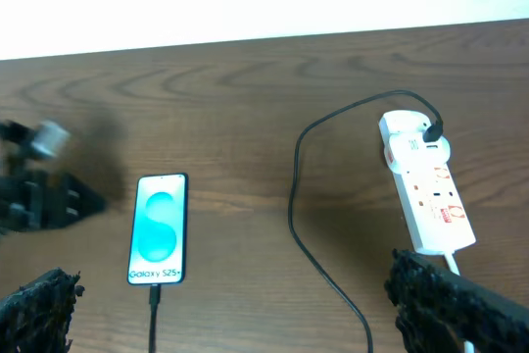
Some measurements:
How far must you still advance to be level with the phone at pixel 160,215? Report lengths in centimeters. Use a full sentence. The along-axis distance from the fingertips to the phone at pixel 160,215 works out to 31.2 cm.
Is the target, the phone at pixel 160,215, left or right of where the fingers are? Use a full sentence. To line up with the phone at pixel 160,215, the gripper must shift left.
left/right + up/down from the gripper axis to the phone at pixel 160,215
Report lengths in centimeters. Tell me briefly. Move 8.6 cm to the left and 16.7 cm down.
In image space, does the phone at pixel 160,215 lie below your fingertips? No.
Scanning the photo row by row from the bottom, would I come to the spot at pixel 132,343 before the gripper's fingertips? Yes.
